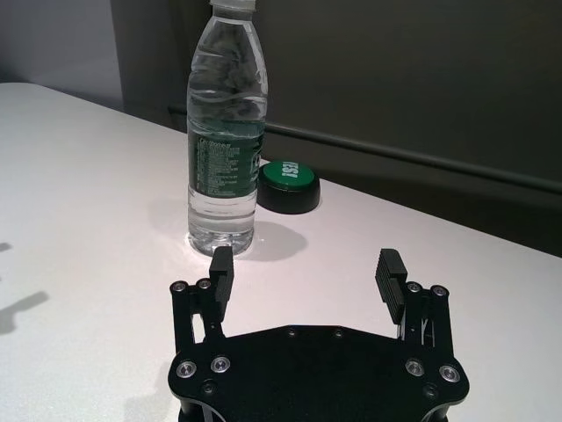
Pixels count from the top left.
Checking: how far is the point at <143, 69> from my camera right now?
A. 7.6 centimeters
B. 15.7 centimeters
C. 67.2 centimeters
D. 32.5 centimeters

C.

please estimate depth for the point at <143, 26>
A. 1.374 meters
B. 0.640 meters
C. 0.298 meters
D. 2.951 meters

B.

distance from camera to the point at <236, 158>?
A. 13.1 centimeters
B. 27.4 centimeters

B.

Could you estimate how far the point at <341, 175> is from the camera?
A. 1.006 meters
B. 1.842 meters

A.

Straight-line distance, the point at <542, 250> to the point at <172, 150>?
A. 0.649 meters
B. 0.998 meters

B.

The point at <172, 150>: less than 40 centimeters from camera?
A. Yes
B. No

B.

